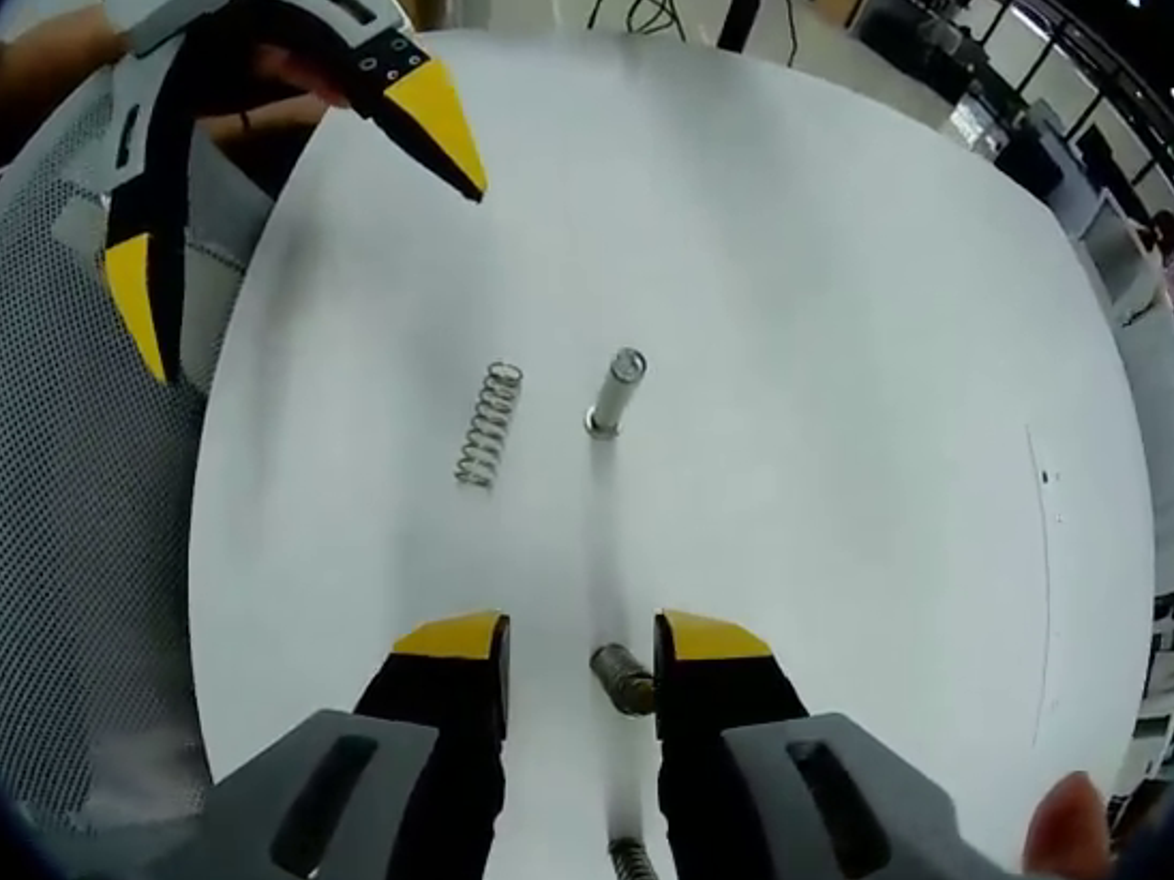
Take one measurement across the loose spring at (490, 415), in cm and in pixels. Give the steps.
Real size ≈ 5.6 cm
Endpoints: (472, 485), (505, 363)
Size in pixels = √((505 - 472)² + (485 - 363)²) = 126 px
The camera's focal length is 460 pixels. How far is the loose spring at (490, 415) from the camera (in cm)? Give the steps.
Distance from the camera = focal length · real size / size in pixels = 460 · 5.6 / 126 = 20.4 cm
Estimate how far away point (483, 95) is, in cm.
28.0
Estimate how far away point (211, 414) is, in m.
0.183
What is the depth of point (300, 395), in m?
0.189
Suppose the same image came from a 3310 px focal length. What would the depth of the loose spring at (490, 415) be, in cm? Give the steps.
Distance from the camera = focal length · real size / size in pixels = 3310 · 5.6 / 126 = 147.1 cm
